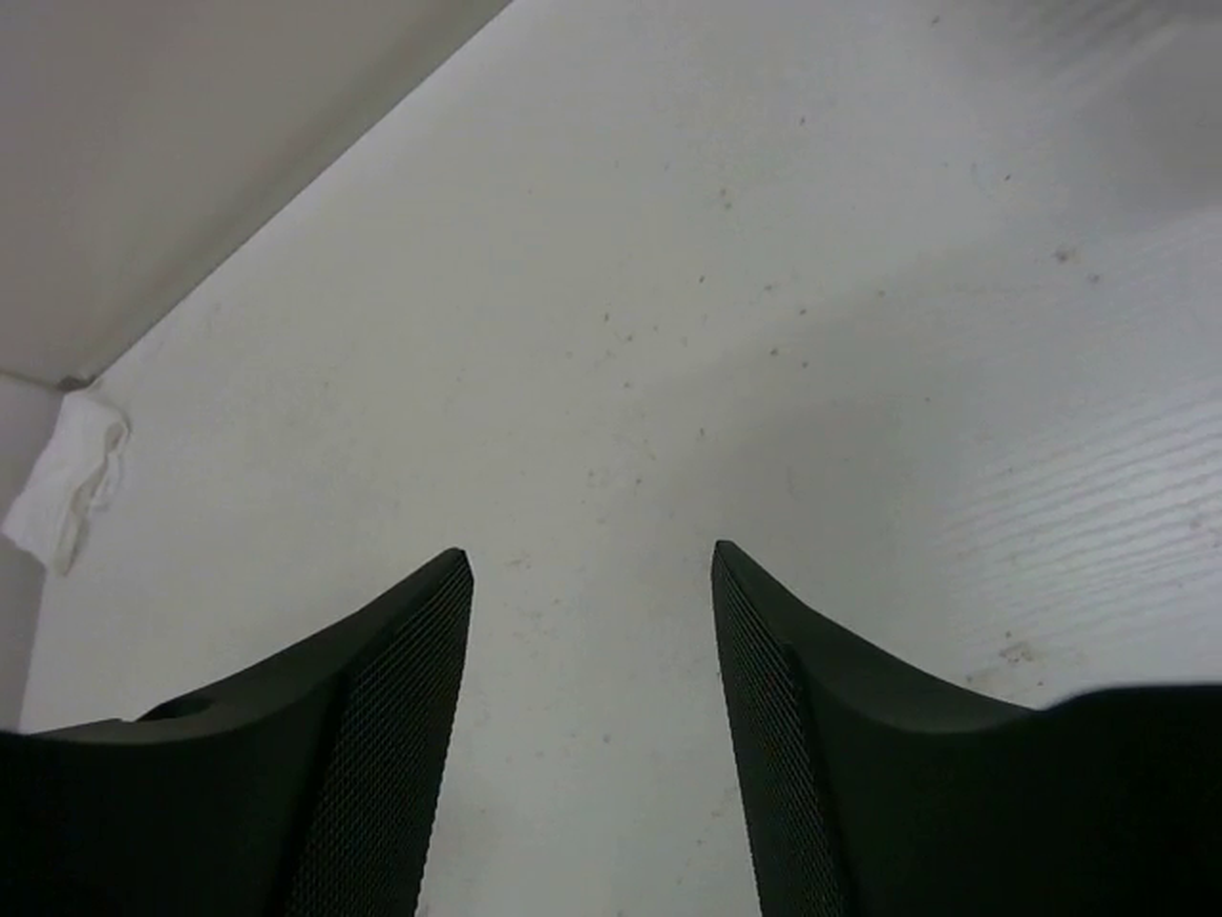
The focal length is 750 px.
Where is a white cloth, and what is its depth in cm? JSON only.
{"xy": [73, 478], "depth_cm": 69.3}
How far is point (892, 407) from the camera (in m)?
0.268
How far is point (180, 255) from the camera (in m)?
0.685
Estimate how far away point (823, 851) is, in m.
0.073
